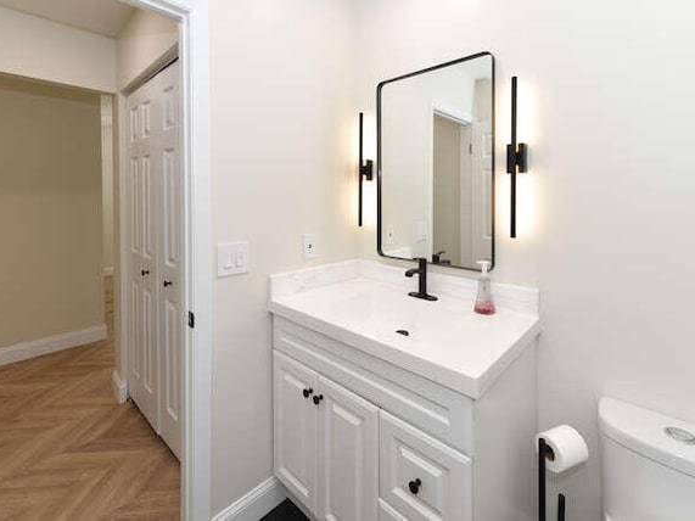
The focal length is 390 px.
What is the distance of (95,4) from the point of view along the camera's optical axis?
2.12 m

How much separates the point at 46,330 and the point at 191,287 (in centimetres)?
298

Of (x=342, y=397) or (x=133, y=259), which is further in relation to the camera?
(x=133, y=259)

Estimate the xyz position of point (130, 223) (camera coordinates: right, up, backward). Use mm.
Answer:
(-1365, 234, -2542)

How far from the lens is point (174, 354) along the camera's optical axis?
6.68 ft

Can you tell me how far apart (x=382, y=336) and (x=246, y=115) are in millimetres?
992

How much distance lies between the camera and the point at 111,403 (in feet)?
8.79

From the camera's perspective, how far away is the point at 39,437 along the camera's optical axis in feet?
7.55

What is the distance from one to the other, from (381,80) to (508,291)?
1.14 m

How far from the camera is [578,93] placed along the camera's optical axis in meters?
1.26

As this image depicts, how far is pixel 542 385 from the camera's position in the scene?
1400 mm

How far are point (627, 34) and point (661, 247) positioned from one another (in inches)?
25.6

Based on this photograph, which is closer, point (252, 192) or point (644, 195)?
point (644, 195)

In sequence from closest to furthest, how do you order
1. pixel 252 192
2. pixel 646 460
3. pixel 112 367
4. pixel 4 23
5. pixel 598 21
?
pixel 646 460, pixel 598 21, pixel 252 192, pixel 4 23, pixel 112 367

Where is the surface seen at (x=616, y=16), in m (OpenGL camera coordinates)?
(0.83, 0.75, -1.17)

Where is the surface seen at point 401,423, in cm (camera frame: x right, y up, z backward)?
(16, -49, -117)

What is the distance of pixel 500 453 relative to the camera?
114cm

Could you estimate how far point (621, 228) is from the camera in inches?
47.0

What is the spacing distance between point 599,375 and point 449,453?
63 cm

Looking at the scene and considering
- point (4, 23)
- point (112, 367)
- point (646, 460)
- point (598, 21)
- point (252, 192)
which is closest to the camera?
point (646, 460)

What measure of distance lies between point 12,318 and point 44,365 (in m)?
0.49

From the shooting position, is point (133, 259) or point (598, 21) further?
point (133, 259)

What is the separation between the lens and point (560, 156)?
1.31 metres
